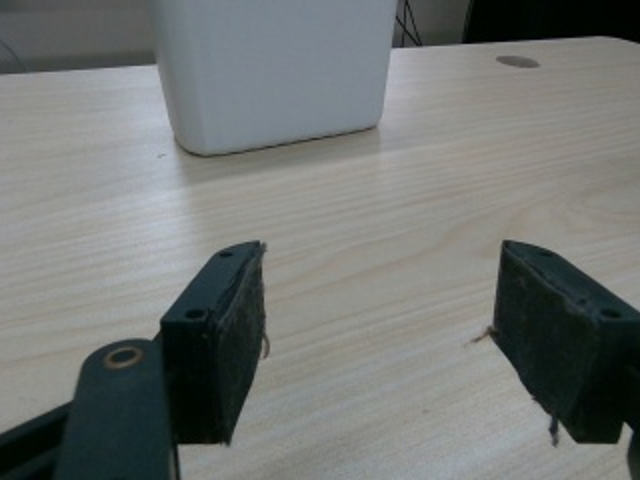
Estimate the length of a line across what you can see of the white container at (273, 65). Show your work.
True size ≈ 13.8 cm
Edge pixels: (161, 78), (385, 78)
Size in pixels = 385 − 161 = 224 px
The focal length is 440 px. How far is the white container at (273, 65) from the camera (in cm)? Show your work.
Distance = focal length × true size ÷ size in pixels = 440 × 13.8 ÷ 224 = 27.1 cm
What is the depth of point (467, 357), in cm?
15.6
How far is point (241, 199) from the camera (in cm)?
23.2
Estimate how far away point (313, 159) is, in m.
0.273
